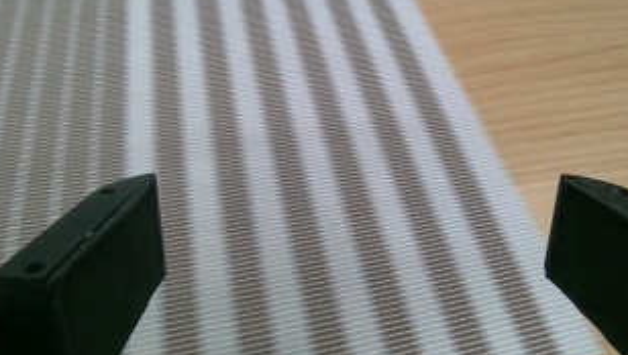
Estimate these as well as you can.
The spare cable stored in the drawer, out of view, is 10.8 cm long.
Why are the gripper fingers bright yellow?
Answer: They aren't yellow; they're black.
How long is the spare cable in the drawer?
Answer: 10.8 cm
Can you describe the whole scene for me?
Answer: A striped, woven-looking mat in white and grey-brown lies on a light wood-grain surface. Two dark gripper fingers reach in from the left and right edges, and nothing is sitting on the mat between them.
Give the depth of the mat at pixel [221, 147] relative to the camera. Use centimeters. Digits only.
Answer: 18.0
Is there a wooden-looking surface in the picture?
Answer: Yes, a light wood-grain surface shows at the right.
